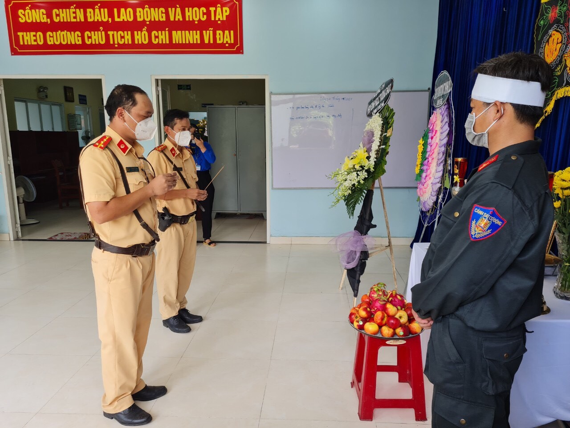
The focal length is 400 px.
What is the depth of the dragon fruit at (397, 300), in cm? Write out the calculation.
Edges: (389, 294), (405, 305)
Real span ≈ 10.1 cm
Span in the image = √((405 - 389)² + (305 - 294)²) = 19 px
Depth = focal length · real span / span in the image = 400 · 10.1 / 19 = 212.6 cm
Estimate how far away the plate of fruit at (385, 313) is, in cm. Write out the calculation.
Edges: (349, 322), (417, 322)
Real span ≈ 33.6 cm
Span in the image = 417 - 349 = 68 px
Depth = focal length · real span / span in the image = 400 · 33.6 / 68 = 197.6 cm
